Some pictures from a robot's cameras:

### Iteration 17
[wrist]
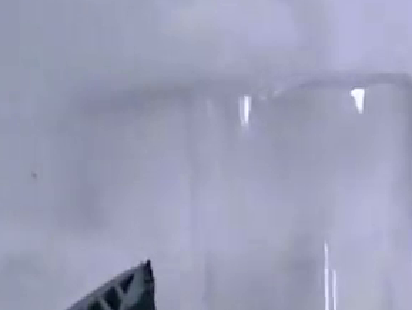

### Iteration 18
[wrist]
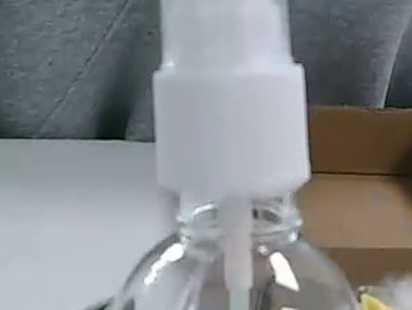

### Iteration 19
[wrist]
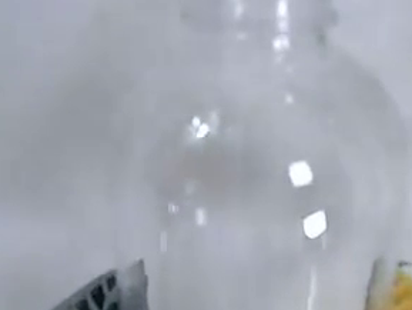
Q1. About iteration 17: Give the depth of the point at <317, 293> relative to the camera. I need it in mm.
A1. 151 millimeters

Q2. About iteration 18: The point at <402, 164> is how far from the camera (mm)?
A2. 507 millimeters

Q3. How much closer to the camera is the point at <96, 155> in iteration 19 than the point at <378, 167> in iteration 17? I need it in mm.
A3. 21 millimeters

